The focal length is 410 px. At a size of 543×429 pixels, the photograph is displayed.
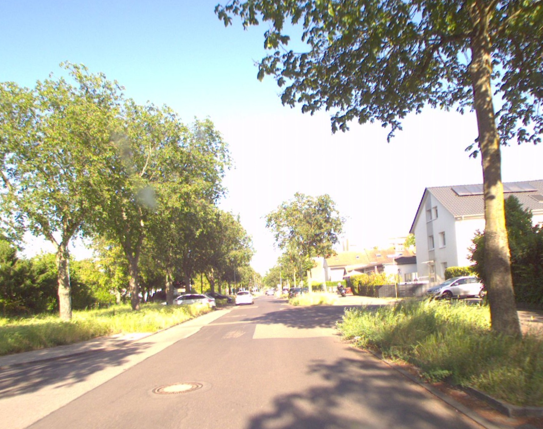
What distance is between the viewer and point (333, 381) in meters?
6.11

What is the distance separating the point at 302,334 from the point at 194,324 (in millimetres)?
8866

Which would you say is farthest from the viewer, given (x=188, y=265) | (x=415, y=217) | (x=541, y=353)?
(x=415, y=217)

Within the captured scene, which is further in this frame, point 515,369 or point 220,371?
point 220,371

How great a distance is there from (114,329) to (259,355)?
10290mm

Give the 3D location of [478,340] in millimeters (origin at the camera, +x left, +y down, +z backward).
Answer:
(-3252, 1948, -6327)

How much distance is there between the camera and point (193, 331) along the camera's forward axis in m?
16.1

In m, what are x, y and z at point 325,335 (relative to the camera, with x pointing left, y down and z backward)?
(-1.63, 3.65, -12.17)

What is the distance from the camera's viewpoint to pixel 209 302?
33734 mm

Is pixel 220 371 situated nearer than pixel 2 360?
Yes

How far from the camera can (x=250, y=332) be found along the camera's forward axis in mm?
14080

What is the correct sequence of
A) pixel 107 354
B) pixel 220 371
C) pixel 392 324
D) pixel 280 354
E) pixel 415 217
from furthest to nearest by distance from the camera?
pixel 415 217, pixel 107 354, pixel 392 324, pixel 280 354, pixel 220 371

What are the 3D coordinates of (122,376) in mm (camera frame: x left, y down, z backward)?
(2857, 3029, -7422)

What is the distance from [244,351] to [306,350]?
1.52 meters

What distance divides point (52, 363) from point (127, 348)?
7.63 ft

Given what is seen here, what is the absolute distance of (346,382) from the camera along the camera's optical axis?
6.31 m

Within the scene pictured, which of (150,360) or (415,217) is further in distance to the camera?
(415,217)

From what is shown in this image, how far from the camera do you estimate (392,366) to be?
24.1 ft

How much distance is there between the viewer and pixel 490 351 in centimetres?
580

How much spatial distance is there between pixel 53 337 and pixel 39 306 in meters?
19.5

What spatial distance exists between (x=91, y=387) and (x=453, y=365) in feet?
19.2

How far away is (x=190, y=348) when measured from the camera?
35.0 feet

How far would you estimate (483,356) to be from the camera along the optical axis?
5.80 metres
